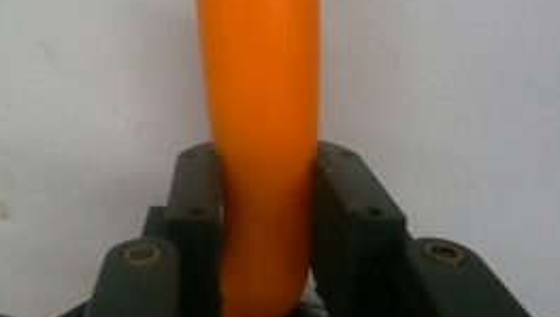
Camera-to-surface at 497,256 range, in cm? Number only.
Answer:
14.1
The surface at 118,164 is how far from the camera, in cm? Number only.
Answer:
13.5
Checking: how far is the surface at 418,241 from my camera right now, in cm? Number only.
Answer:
7.8
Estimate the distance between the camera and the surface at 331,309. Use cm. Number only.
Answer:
8.8
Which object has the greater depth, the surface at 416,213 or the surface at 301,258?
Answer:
surface at 416,213
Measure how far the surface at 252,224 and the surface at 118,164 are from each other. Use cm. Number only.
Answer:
6.1
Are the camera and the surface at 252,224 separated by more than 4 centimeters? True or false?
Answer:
True
